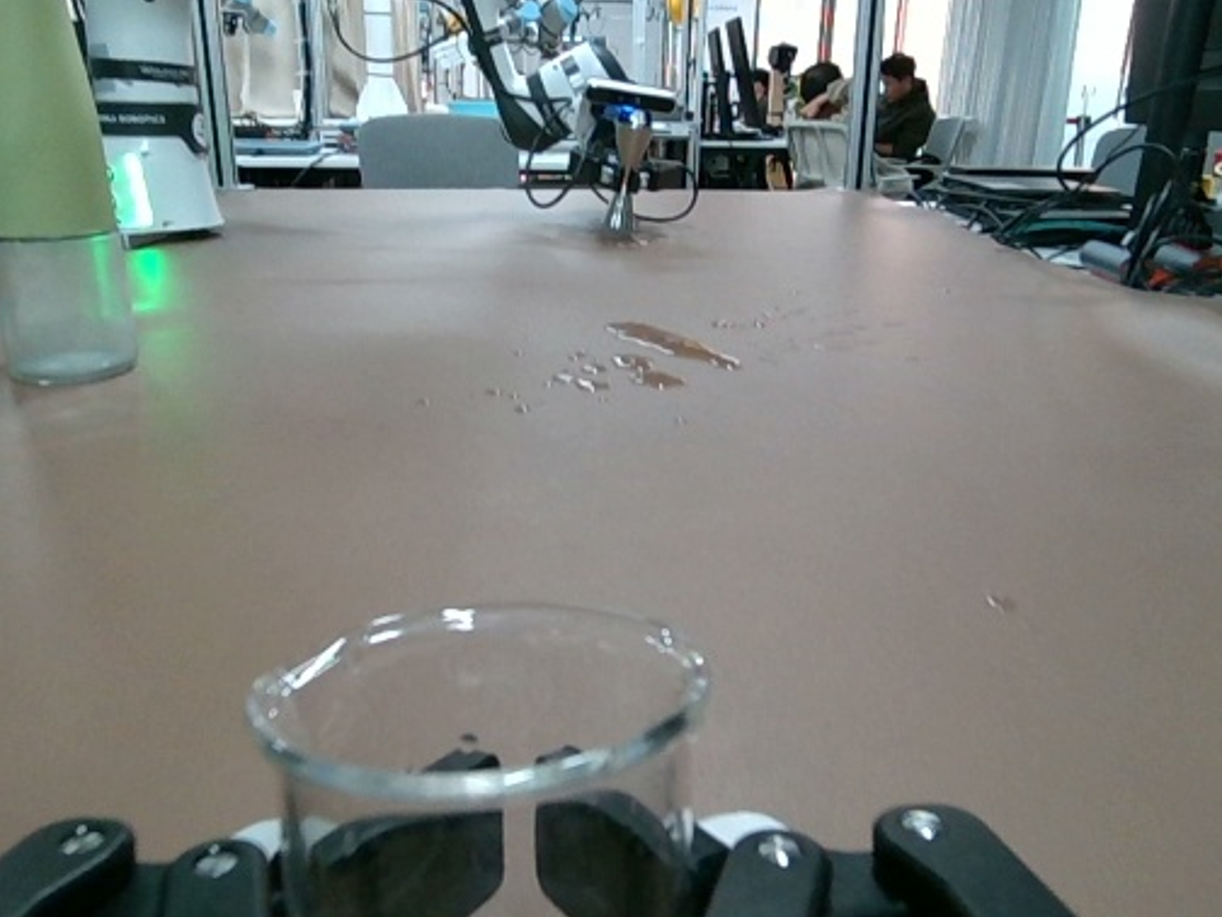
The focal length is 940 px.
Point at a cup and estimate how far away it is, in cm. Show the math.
Position in the image: (488, 826)
Edges: (284, 800), (687, 800)
Apparent size = 687 - 284 = 403 px
Physical size ≈ 4.5 cm
Distance = focal length · physical size / apparent size = 940 · 4.5 / 403 = 10.5 cm
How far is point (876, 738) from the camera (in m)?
0.249
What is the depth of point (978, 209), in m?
1.315
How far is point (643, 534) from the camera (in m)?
0.364
